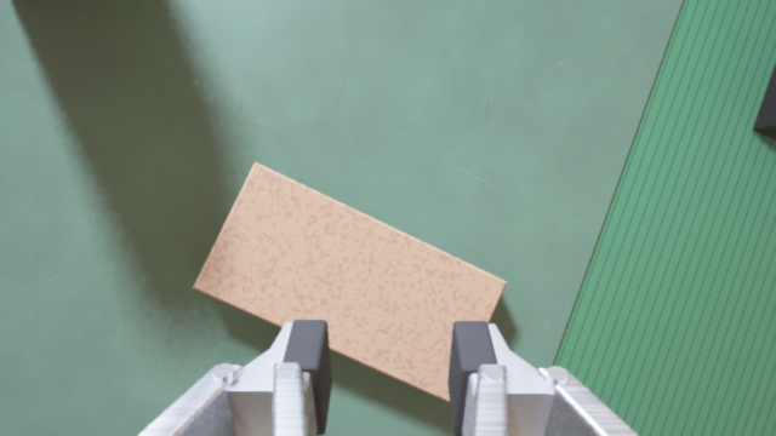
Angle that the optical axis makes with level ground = 84 degrees
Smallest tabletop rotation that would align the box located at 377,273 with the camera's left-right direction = 25 degrees
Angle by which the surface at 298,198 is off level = 0 degrees
